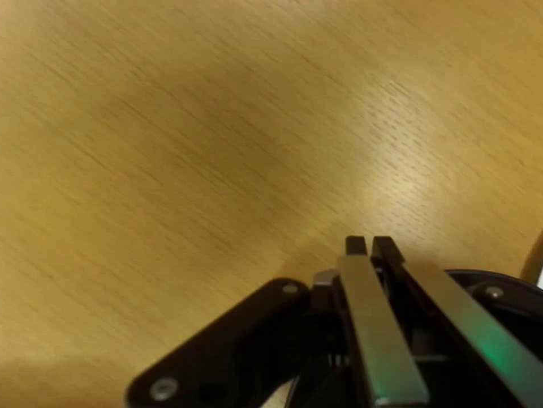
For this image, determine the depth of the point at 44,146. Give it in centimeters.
Roughly 25.0 centimeters from the viewpoint.
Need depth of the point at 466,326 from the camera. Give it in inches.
Its depth is about 3.4 inches.
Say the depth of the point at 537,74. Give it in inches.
Around 10.0 inches.
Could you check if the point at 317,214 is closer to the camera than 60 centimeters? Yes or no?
Yes.
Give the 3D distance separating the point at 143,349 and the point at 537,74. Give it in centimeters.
Approximately 29.7 centimeters.
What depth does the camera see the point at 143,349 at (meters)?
Close to 0.252 meters.
